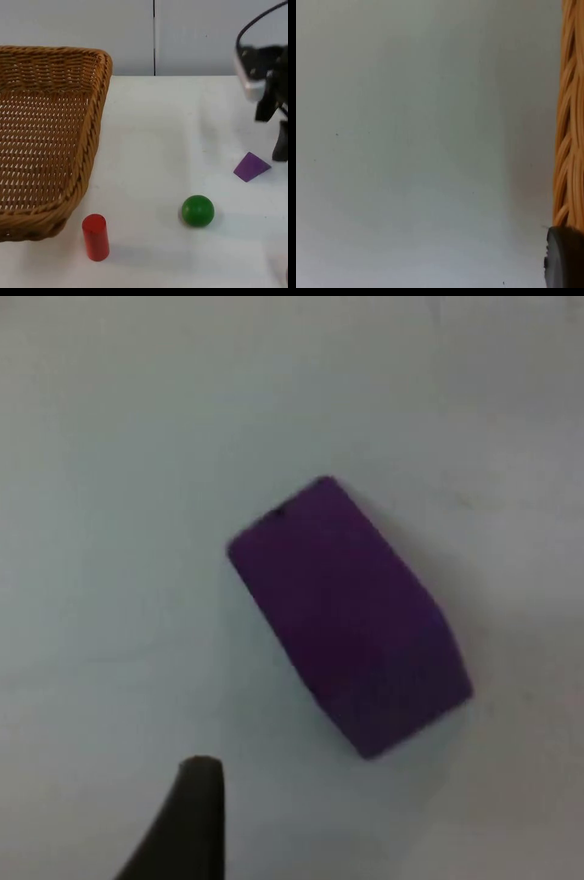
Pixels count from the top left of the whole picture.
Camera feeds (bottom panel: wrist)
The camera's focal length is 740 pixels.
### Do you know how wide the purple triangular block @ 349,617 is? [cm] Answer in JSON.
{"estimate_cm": 3}

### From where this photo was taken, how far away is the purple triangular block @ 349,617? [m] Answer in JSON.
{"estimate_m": 0.14}

